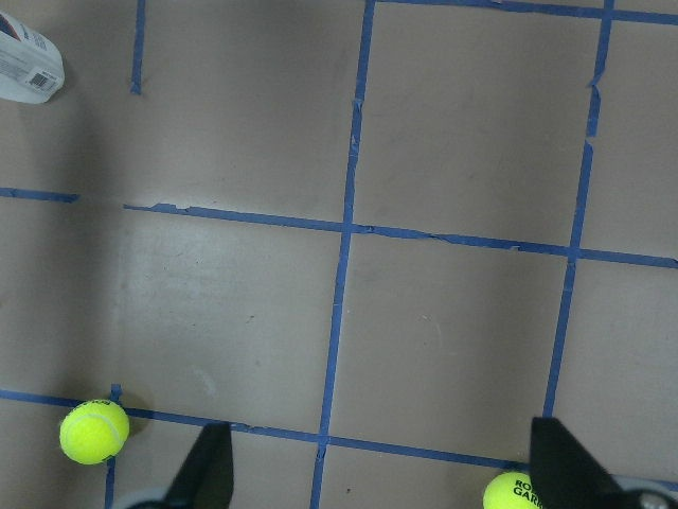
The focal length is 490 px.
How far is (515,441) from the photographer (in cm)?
53.3

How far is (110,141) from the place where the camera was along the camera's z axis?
0.54 m

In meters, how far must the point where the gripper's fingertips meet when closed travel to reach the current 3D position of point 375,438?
0.41

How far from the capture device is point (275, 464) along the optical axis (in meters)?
0.56

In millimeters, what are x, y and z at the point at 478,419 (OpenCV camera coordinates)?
(145, 183, 534)

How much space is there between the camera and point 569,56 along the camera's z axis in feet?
1.61

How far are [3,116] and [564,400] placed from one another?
0.69m

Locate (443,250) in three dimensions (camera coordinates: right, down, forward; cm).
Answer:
(10.4, 0.0, 51.9)

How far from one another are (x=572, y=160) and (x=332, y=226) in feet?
0.84

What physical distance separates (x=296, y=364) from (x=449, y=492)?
0.22m

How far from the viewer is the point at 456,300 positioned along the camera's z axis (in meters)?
0.52

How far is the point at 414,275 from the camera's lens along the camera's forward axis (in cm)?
52.4

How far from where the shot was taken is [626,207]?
0.50 m

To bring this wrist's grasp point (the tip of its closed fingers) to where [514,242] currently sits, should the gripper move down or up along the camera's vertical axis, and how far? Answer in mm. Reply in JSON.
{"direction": "up", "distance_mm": 69}

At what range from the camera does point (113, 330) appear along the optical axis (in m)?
0.56

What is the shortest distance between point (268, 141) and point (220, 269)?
14.9cm

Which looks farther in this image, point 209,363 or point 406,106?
point 209,363

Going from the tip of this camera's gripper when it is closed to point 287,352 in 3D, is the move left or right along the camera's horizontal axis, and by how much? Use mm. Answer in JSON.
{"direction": "left", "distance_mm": 75}

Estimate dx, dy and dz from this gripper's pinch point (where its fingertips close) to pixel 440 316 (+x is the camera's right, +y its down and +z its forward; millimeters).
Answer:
(91, 10, 367)

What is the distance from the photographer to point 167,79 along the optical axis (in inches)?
20.67

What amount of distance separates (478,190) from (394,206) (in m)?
0.09

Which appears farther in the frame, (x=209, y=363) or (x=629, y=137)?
(x=209, y=363)

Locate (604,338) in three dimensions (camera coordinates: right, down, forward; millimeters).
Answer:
(272, 92, 514)

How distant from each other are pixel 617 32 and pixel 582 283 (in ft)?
0.83
